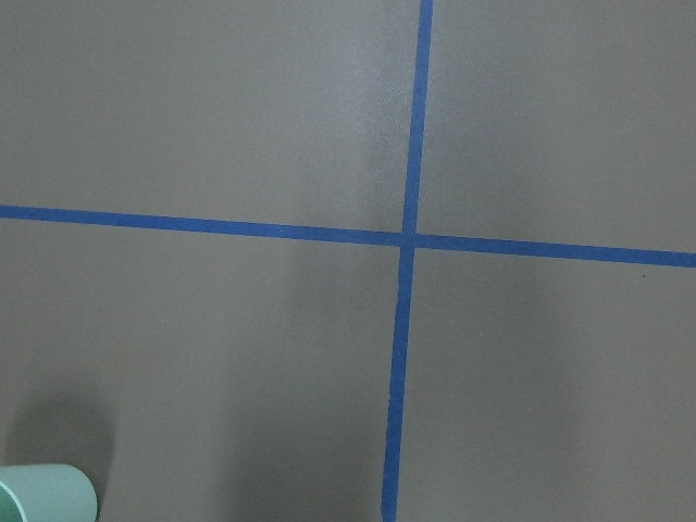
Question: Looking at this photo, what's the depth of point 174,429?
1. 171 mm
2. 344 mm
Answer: 2

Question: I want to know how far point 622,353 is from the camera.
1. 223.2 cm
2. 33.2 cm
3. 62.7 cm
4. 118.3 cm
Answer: 2

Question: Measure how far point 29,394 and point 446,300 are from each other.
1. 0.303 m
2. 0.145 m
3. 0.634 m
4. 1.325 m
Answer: 1

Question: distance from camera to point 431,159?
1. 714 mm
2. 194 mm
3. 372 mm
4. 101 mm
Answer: 3

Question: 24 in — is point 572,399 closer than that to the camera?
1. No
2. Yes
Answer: 2

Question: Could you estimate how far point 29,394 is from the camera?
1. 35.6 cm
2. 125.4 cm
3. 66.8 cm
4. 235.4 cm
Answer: 1

